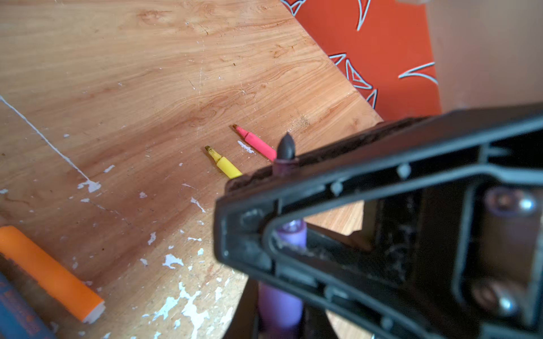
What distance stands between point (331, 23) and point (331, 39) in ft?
0.125

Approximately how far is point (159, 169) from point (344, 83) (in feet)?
1.499

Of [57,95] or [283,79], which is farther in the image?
[283,79]

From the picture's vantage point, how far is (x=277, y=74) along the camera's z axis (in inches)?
15.44

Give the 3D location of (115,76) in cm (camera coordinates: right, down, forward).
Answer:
(-20.8, -10.5, 24.6)

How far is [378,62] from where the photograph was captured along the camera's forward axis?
52.0 cm

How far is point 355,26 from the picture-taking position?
516mm

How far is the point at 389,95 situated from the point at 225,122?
0.486 metres

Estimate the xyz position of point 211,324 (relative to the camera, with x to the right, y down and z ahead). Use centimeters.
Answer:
(-6.4, 14.9, 18.7)

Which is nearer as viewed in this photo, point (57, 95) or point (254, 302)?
point (254, 302)

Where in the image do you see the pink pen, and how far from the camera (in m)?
(254, 141), 0.285 m

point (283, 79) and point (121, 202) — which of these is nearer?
point (121, 202)

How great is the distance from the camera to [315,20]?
569mm

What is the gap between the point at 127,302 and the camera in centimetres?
16.9

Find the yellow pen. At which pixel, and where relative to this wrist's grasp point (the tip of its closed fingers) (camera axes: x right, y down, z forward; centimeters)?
(227,167), offset (-6.3, -4.5, 15.5)

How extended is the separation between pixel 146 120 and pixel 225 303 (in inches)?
8.75

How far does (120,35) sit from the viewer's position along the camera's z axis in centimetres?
27.3

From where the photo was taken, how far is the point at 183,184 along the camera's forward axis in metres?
0.229

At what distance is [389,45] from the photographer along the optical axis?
1.600ft
